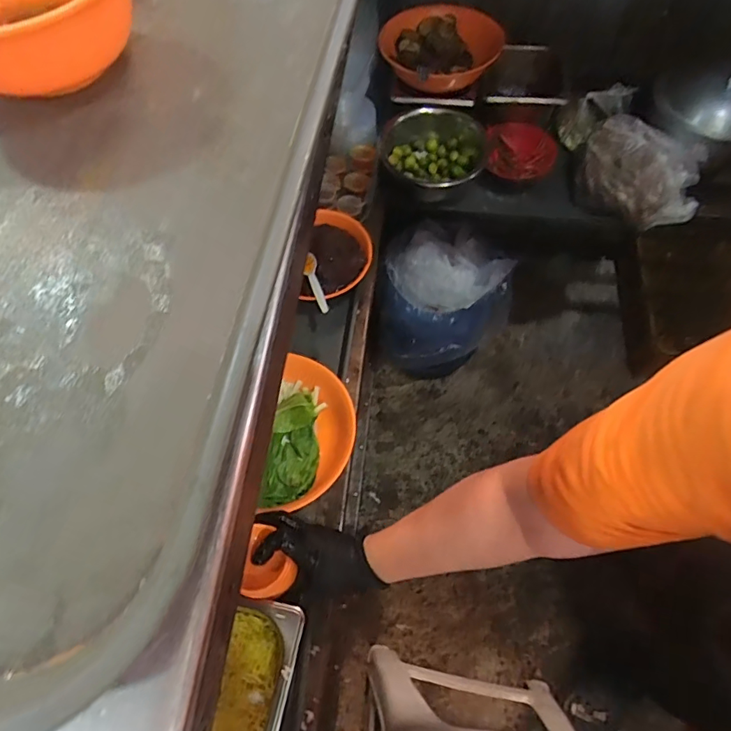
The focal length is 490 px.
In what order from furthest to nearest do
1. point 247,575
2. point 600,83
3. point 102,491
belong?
point 600,83 → point 247,575 → point 102,491

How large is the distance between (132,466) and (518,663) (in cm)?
109.5

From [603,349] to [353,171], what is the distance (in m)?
0.79

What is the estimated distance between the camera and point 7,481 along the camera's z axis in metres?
0.15

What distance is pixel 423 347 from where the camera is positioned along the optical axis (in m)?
1.08

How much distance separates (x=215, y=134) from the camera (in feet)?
0.75

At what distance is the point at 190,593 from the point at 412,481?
103.6cm

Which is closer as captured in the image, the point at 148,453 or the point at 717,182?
the point at 148,453

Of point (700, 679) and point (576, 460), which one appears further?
point (700, 679)

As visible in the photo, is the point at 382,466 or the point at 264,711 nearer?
the point at 264,711

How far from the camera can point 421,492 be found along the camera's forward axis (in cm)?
113.1

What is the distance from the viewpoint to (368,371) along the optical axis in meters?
1.24

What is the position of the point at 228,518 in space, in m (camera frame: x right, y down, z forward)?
(-0.045, 0.050, 0.159)

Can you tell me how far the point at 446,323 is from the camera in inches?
40.38

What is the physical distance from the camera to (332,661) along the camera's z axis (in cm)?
98.7

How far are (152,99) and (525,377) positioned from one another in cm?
115.3

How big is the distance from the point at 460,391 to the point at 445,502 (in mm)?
792

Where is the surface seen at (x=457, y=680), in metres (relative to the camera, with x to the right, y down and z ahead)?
(0.166, 0.571, 0.881)

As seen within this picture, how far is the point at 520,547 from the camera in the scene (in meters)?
0.44

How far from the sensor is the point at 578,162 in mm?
878

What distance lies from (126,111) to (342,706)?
107.6cm

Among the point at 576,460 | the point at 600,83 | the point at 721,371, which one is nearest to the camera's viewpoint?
the point at 721,371

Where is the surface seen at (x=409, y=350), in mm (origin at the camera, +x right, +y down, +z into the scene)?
(97, -33, 1080)
